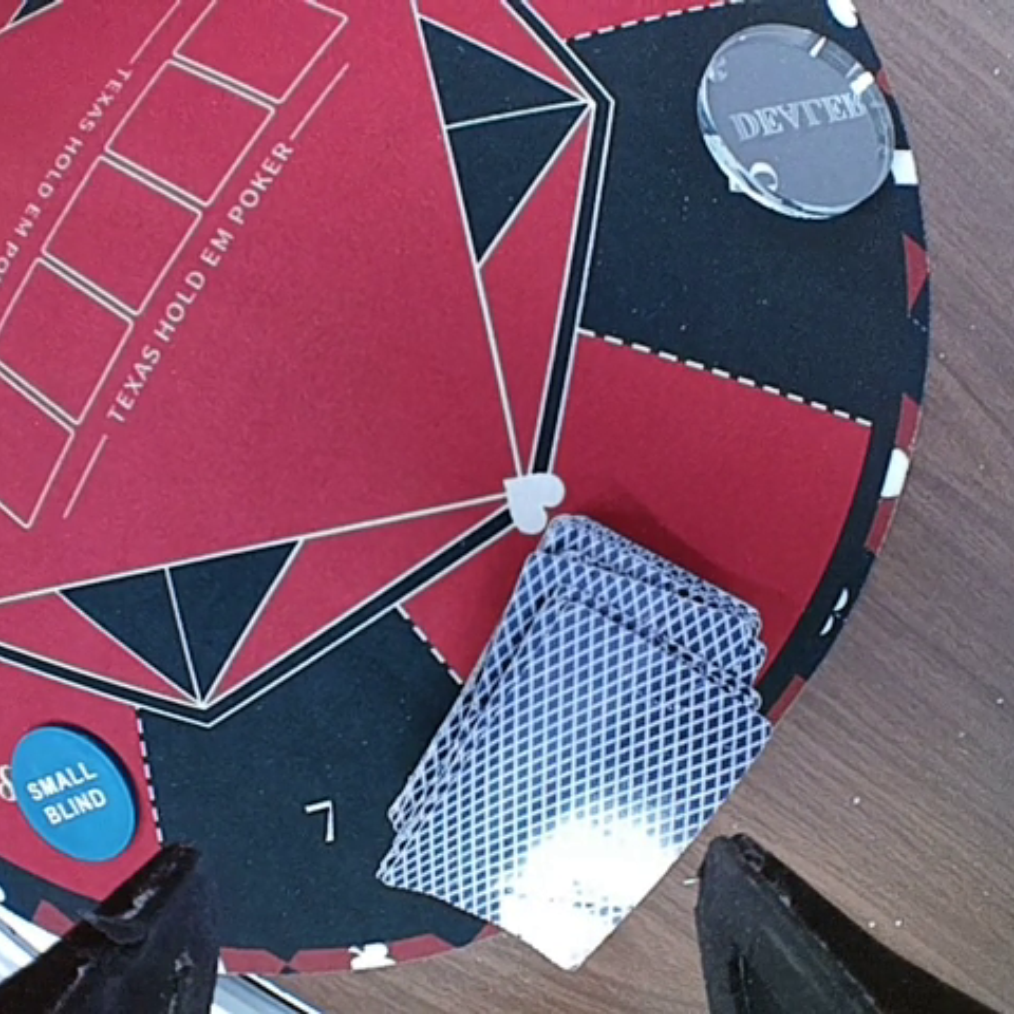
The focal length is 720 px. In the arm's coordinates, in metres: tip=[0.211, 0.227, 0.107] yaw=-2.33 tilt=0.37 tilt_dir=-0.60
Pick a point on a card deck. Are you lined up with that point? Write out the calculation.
Card deck: pixel (594, 708)
Where the gripper would land: (472, 734)
Error right in the image ≈ 0.028 m
Error up in the image ≈ 0.004 m
Image right, in the arm's axes = (cos(yaw), sin(yaw)) = (cos(-2.33), sin(-2.33)) = (-0.688, -0.725)
Image up, in the arm's axes = (-sin(yaw), cos(yaw)) = (0.725, -0.688)
Move = error right × image right + error up × image up = 0.028 × (-0.688, -0.725) + 0.004 × (0.725, -0.688) = (-0.016, -0.023) m
Target = tip + move = (0.211, 0.227) + (-0.016, -0.023) = (0.195, 0.204) m
Distance to move = √((-0.016)² + (-0.023)²) = 0.028 m
Lined up (within 0.02 m)? 0.028 ≥ 0.02, so no
